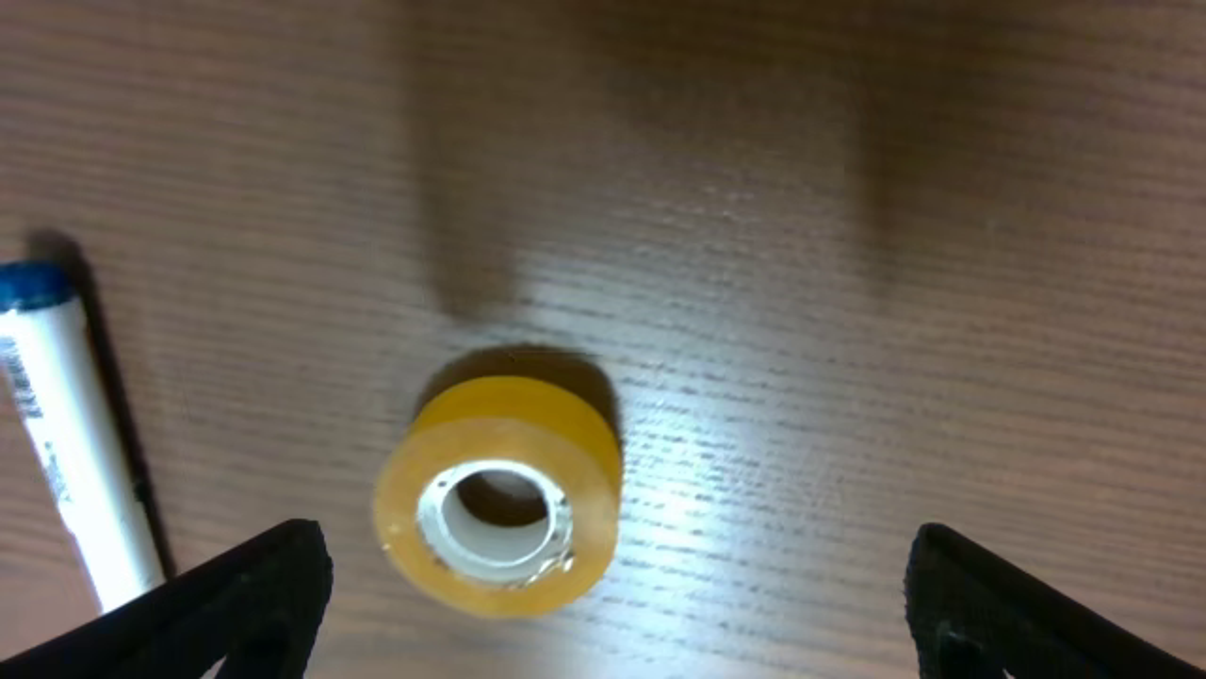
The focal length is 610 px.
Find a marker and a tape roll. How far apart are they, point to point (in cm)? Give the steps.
Marker: pixel (65, 412), depth ≈ 13.4 cm
Tape roll: pixel (504, 425), depth ≈ 12.4 cm
Difference across the image ≈ 10.0 cm
Depth difference = 13.4 − 12.4 = 1.0 cm
Total distance = √(difference across the image² + depth difference²) = √(10.0² + 1.0²) = 10.0 cm
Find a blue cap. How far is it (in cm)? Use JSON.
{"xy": [34, 285], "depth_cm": 12.5}
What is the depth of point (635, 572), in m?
0.160
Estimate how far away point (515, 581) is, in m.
0.139
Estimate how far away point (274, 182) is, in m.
0.124
